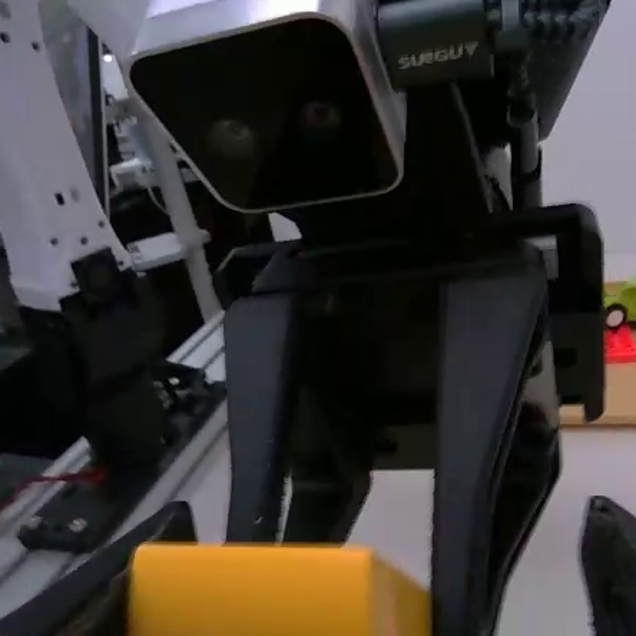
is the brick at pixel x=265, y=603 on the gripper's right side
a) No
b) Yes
a)
